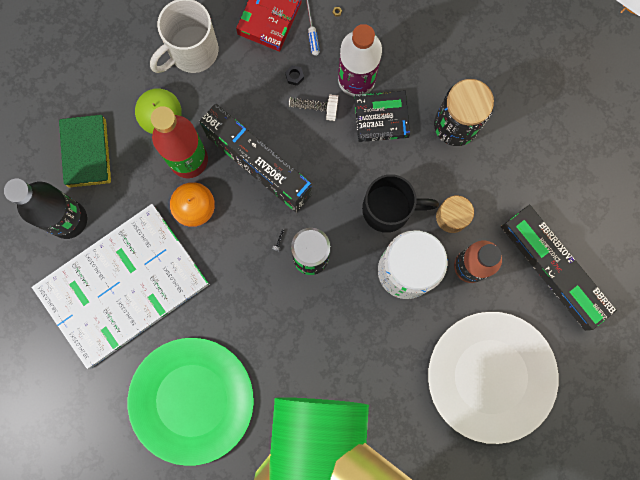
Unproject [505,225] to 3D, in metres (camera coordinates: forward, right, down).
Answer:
(1.296, 0.274, -0.021)

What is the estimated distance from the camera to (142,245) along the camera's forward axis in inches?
50.97

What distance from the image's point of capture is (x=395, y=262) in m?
1.17

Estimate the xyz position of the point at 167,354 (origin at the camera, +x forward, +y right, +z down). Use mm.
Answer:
(1283, -223, 168)

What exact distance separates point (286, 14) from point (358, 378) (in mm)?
561

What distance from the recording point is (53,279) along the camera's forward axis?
128.7 centimetres

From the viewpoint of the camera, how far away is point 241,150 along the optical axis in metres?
1.24

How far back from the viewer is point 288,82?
134.6cm

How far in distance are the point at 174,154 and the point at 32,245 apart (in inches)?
11.60

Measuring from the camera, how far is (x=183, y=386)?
4.217 ft

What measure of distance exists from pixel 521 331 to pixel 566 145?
11.64 inches

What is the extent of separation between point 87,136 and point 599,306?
795mm

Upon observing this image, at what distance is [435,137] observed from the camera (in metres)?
1.34

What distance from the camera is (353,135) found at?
134.2 cm

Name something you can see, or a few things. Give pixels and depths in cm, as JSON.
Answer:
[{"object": "plate", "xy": [493, 377], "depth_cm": 129.1}, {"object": "mug", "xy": [184, 32], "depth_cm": 135.7}]
